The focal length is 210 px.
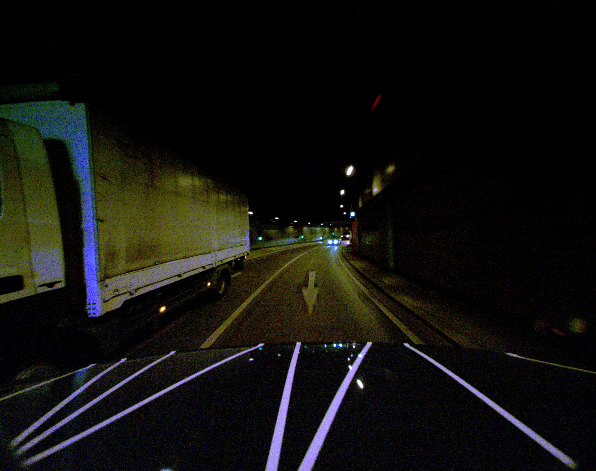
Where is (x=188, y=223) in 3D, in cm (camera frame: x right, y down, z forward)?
(-194, -25, 367)

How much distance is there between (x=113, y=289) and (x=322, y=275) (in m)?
7.39

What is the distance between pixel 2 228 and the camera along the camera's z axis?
1559 mm

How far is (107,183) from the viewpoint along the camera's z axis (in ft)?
7.23

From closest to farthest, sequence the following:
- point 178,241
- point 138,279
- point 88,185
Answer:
point 88,185 < point 138,279 < point 178,241

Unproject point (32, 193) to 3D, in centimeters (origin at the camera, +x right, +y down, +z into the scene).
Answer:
(-222, -37, 174)

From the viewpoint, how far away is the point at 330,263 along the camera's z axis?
12.5 meters

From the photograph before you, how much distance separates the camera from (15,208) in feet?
5.35

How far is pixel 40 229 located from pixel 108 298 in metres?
0.84

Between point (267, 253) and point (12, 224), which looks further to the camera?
point (267, 253)

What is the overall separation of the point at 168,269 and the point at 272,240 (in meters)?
30.3

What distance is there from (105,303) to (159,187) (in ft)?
5.29

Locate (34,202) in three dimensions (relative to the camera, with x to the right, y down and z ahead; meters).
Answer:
(-2.20, -0.29, 1.74)

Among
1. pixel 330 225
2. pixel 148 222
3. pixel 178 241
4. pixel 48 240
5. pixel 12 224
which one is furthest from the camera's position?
pixel 330 225

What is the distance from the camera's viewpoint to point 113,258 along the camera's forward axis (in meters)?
2.24

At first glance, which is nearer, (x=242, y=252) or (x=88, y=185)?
(x=88, y=185)

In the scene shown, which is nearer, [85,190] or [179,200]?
[85,190]

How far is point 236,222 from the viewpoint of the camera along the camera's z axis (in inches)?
239

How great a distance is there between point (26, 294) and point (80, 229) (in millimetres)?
694

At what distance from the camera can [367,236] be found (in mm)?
12968

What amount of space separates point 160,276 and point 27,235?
1423mm

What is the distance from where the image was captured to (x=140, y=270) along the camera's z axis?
261 centimetres

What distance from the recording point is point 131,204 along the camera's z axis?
8.16 ft
